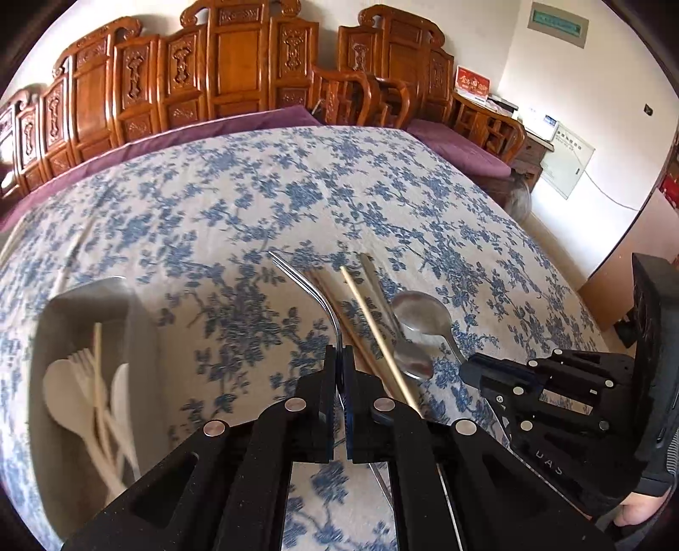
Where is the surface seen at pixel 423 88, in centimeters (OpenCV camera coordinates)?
(45.4, -108.1, 104.7)

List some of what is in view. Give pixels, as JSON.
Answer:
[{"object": "metal fork", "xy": [312, 288]}, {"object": "white utensil holder", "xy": [106, 300]}]

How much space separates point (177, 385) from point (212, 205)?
0.736 feet

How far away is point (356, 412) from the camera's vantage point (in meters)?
0.076

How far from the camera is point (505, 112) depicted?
3.622 ft

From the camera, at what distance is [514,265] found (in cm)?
30.6

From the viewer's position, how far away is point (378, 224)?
0.306 meters

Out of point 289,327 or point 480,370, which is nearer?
point 480,370

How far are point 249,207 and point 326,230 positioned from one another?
10.2 centimetres

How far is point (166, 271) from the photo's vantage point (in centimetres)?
22.2

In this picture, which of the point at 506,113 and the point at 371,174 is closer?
the point at 371,174

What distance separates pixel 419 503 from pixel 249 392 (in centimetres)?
15.5

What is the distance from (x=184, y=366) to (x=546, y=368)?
261 mm

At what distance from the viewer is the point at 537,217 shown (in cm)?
136.0

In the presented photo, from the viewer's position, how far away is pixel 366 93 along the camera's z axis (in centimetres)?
56.0

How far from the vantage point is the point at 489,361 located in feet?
0.493

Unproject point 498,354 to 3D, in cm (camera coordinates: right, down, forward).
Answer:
(15.5, 6.5, 21.5)

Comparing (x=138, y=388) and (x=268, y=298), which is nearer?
(x=138, y=388)
